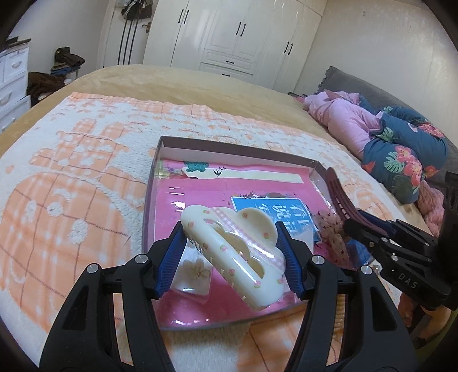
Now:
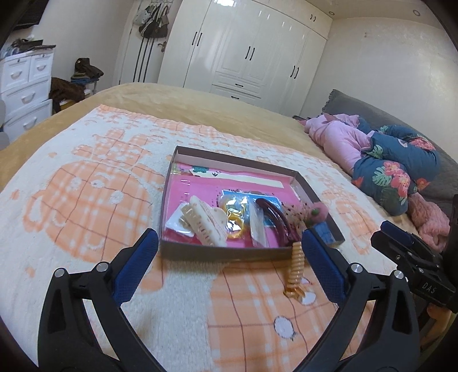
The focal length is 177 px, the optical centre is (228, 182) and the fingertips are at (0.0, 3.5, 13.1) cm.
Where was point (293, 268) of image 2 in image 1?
[337, 312]
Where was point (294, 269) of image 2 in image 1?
[338, 313]
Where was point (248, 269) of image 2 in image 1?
[281, 318]
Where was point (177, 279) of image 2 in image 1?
[189, 355]
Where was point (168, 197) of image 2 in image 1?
[152, 220]
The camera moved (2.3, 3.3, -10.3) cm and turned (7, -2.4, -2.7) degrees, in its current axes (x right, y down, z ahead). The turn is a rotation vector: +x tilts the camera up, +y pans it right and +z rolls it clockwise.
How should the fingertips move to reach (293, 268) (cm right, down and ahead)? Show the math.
Match in image 1: (337, 312)
Lens distortion: too large to triangulate
Estimated depth ≈ 19.3 cm
Right of the camera ≈ 8.1 cm
Down from the camera ≈ 10.9 cm
Offset = (right, down, depth) - fingertips = (8.1, 10.9, 19.3) - (0.0, 3.5, 13.1) = (8.1, 7.4, 6.2) cm
Would the fingertips close on that exact spot? no
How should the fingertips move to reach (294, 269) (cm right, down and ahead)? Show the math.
Match in image 1: (338, 313)
Lens distortion: too large to triangulate
Estimated depth ≈ 19.2 cm
Right of the camera ≈ 8.2 cm
Down from the camera ≈ 11.0 cm
Offset = (right, down, depth) - fingertips = (8.2, 11.0, 19.2) - (0.0, 3.5, 13.1) = (8.2, 7.5, 6.1) cm
Would the fingertips close on that exact spot? no
